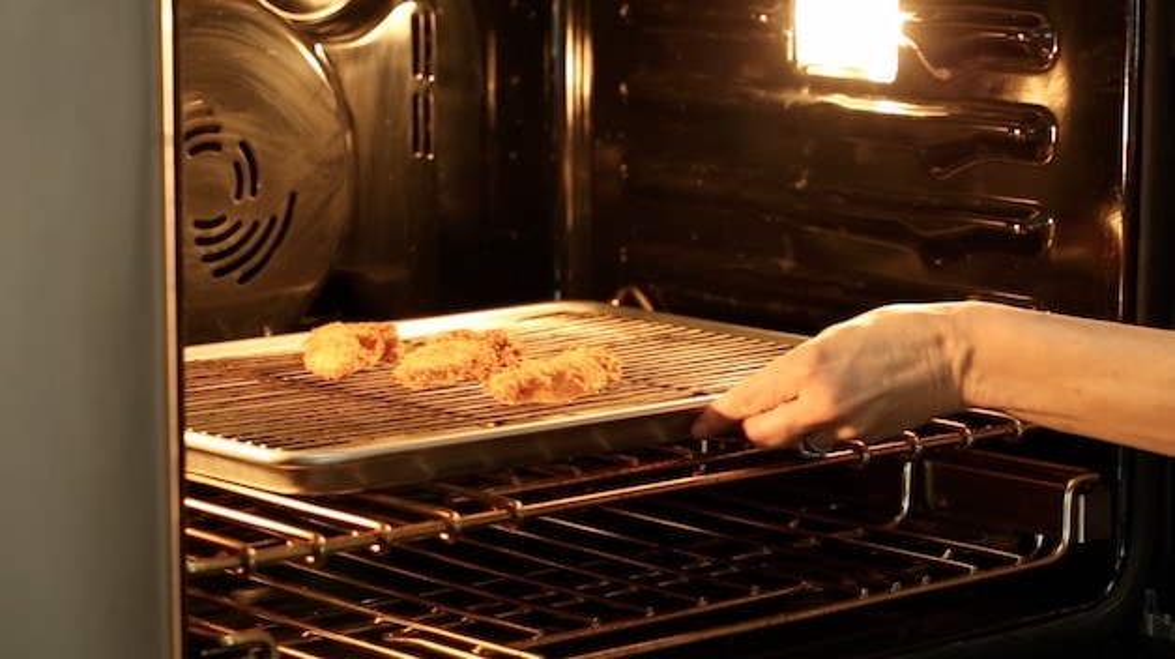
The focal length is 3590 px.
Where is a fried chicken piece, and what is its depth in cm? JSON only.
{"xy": [556, 377], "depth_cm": 224.5}
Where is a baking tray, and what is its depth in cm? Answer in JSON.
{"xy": [459, 420], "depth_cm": 219.0}
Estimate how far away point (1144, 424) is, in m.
2.208
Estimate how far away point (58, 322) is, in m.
1.742
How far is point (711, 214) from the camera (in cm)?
257.3
